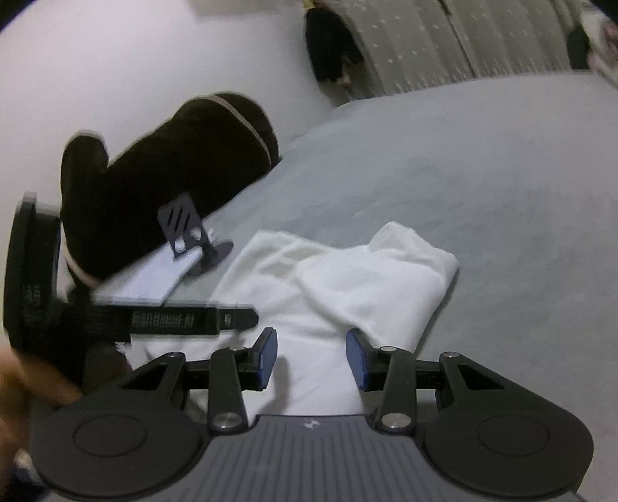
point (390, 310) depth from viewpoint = 16 centimetres.
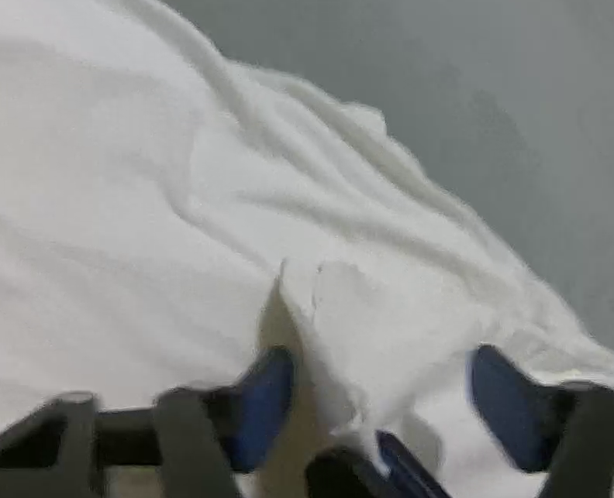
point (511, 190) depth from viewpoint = 31 centimetres.
